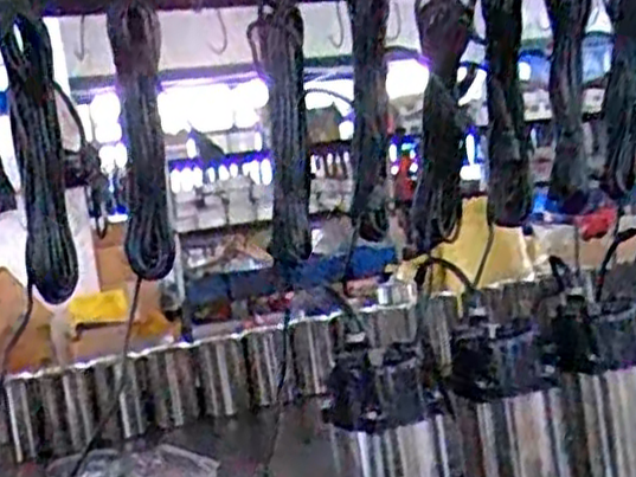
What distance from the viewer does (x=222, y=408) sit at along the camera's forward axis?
5.052 feet

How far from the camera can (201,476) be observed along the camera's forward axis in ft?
3.963

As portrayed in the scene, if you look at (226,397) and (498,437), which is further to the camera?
(226,397)

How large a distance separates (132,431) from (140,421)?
22mm

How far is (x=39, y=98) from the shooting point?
101.8 centimetres

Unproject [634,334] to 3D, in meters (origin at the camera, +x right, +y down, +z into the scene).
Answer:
(0.336, 0.102, 0.930)

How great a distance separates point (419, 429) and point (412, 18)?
65.9cm

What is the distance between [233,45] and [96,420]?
68.4cm

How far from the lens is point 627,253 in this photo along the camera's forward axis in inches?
70.13

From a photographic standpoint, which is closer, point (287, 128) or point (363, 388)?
point (363, 388)

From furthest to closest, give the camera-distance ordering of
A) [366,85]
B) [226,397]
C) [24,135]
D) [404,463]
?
[226,397] → [366,85] → [24,135] → [404,463]

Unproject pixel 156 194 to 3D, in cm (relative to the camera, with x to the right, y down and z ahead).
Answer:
(-20.1, -5.5, 109.1)

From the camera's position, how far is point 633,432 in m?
0.917

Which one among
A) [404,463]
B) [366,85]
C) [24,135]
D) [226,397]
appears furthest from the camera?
[226,397]

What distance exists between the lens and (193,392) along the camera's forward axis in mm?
1552

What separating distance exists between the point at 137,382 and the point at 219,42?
61.5 centimetres

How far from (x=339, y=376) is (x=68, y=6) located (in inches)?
23.16

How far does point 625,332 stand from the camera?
92.2 cm

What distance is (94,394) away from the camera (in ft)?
4.977

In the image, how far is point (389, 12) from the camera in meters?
1.306

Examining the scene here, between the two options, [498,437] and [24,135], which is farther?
[24,135]

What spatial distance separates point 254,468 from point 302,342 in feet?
0.895

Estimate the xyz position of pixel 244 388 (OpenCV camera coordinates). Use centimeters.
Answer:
(-13.0, 26.5, 154.7)
